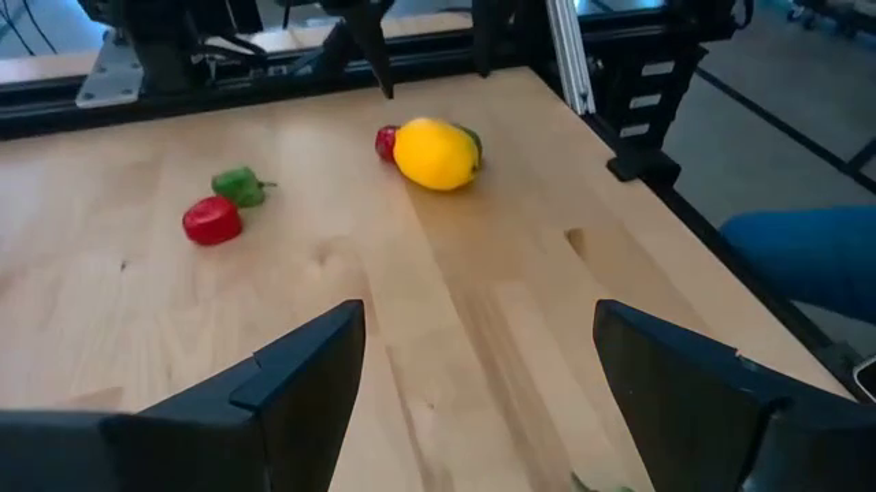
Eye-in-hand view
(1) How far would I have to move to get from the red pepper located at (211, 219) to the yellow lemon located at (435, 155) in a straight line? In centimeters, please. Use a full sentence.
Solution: Taking depth into account, the red pepper located at (211, 219) and the yellow lemon located at (435, 155) are 16.0 cm apart.
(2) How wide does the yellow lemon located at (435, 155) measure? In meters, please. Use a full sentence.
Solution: Side to side, the width of the yellow lemon located at (435, 155) is about 0.063 m.
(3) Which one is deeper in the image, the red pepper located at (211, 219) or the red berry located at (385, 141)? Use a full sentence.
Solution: Between the red pepper located at (211, 219) and the red berry located at (385, 141), the one that lies farther from the camera is the red berry.
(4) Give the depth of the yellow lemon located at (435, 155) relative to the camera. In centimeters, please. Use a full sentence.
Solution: In this image, the depth of the yellow lemon located at (435, 155) is roughly 31.9 cm.
